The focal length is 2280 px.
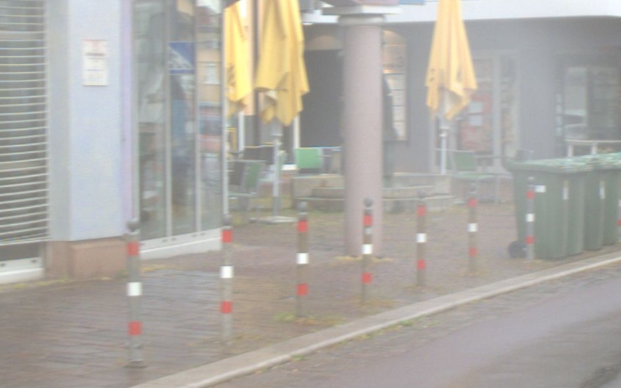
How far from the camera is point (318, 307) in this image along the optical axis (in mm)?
17438

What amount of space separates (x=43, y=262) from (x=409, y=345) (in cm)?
532

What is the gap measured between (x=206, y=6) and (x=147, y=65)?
10.3 feet

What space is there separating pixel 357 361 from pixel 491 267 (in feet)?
25.2

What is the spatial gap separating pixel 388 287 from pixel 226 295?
1.36m

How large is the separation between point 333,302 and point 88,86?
3311 mm

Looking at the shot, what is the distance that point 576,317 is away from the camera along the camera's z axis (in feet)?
60.1

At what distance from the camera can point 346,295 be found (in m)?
19.2

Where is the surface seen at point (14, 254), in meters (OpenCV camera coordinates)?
(-2.58, 0.53, 19.81)

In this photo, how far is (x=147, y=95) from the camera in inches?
844

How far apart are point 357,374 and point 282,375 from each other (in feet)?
1.62

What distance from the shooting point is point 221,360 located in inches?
558

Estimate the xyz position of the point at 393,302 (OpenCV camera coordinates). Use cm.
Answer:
(68, 89, 1873)

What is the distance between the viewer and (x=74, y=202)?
20392 millimetres

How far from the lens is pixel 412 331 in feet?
56.4

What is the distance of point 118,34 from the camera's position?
67.7 feet

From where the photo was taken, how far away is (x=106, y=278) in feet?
67.3

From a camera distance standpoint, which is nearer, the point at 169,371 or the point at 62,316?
the point at 169,371

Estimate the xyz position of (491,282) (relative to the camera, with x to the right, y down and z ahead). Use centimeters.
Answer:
(170, 82, 2143)
